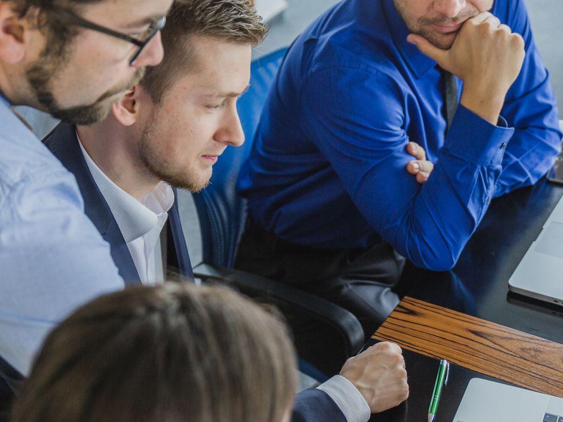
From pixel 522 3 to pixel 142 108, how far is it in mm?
1090

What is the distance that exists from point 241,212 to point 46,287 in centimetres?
101

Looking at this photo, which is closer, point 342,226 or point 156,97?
point 156,97

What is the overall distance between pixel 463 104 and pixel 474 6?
25 cm

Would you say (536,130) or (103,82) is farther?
(536,130)

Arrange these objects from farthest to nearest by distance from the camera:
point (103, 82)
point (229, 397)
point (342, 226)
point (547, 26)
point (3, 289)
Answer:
point (547, 26), point (342, 226), point (103, 82), point (3, 289), point (229, 397)

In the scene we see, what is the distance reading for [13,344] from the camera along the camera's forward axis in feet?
3.10

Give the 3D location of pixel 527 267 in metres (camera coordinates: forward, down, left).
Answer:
(1.56, 0.10, -0.44)

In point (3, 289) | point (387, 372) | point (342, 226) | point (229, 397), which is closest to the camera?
point (229, 397)

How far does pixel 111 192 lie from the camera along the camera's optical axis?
1.47 metres

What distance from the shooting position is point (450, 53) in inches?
70.1

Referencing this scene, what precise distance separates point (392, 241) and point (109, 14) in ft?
2.74

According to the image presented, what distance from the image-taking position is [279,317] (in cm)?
93

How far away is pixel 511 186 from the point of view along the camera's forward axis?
1808mm

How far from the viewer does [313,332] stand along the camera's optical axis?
173cm

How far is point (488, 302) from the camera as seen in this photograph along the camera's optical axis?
4.94ft

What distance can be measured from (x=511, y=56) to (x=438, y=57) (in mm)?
150

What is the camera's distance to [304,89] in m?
1.81

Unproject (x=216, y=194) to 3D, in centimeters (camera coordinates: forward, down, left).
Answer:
(183, -4, 14)

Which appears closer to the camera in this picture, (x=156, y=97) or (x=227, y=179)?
(x=156, y=97)

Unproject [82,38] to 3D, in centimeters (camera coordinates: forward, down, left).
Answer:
(103, -20, 23)

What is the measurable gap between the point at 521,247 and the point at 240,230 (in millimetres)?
614

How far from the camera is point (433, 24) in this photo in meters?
1.80
